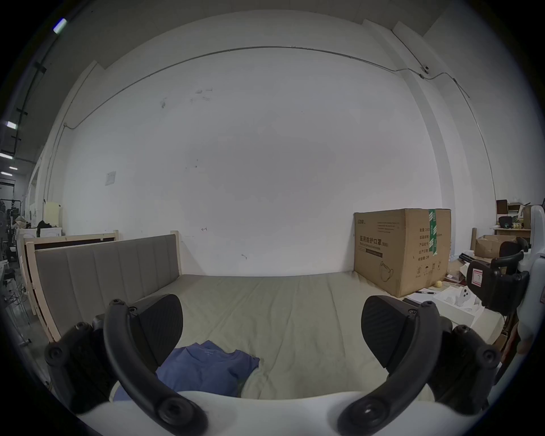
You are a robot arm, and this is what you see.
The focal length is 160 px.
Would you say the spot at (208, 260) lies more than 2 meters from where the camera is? No.
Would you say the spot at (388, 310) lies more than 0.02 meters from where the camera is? Yes.
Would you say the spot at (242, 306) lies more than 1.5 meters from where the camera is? No.
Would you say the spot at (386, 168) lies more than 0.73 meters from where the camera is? Yes.
